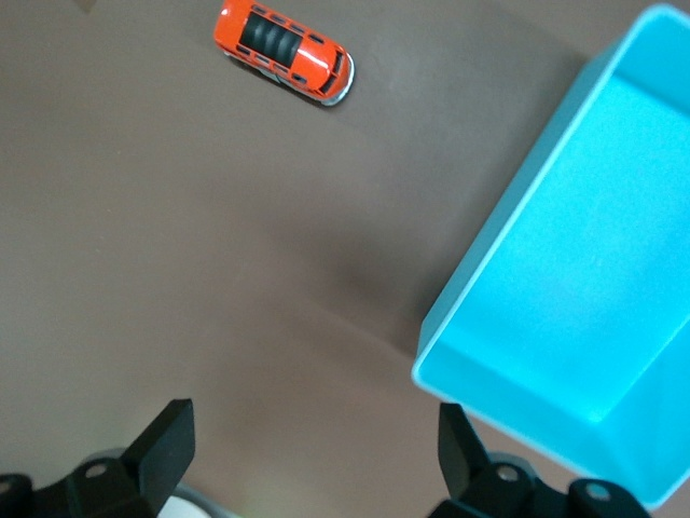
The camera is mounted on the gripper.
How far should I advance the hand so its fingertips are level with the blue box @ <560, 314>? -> 25.5 cm
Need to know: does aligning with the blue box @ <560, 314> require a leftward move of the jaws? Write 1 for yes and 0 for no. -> 0
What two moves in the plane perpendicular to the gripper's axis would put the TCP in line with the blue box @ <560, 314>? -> right: 22.9 cm / down: 2.5 cm
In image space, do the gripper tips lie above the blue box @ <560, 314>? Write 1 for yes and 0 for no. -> 0
